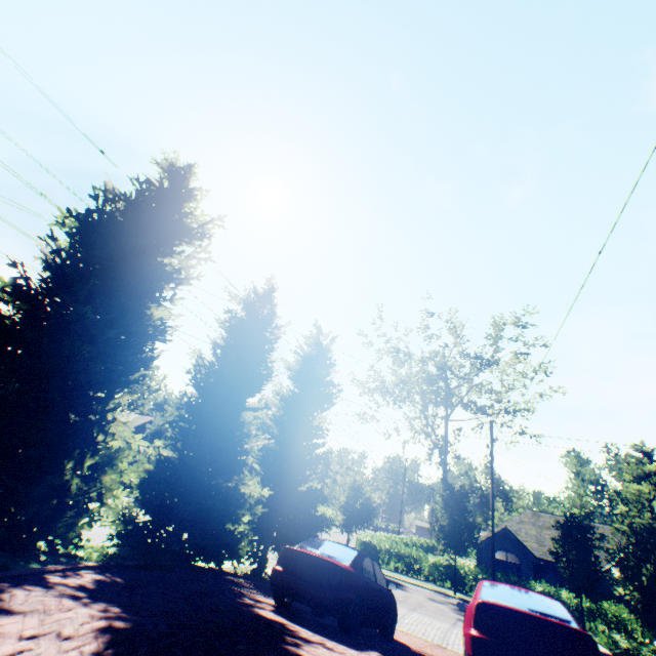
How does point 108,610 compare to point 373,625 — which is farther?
point 373,625

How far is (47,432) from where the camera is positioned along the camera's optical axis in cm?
623

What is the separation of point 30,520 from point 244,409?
6358 mm

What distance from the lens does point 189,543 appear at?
33.0ft

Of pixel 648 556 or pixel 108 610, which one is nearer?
pixel 108 610

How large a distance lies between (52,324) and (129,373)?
181 centimetres

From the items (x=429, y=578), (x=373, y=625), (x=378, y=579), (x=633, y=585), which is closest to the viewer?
(x=373, y=625)

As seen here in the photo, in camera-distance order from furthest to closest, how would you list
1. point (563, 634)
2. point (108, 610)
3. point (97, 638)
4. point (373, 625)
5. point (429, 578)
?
point (429, 578) > point (373, 625) > point (563, 634) > point (108, 610) > point (97, 638)

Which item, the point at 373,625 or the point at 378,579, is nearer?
the point at 373,625

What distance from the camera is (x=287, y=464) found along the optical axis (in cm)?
1454

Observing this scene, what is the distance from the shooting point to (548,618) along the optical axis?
16.6 feet

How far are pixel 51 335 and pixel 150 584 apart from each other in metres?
5.39

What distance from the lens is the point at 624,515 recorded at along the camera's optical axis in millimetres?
13875

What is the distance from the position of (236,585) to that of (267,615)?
3174mm

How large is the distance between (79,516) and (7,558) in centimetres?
115

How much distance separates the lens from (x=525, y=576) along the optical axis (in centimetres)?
2958

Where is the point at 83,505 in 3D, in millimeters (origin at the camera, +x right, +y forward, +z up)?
(-5371, 7207, -3908)

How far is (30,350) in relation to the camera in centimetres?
625

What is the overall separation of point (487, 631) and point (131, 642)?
5.09 m

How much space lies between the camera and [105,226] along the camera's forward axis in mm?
8227

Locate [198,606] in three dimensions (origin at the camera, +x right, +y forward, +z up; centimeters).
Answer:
(-222, 562, -477)

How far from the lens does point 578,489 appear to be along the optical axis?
69625 mm

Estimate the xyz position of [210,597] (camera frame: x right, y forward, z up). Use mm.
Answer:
(-2337, 6531, -5358)
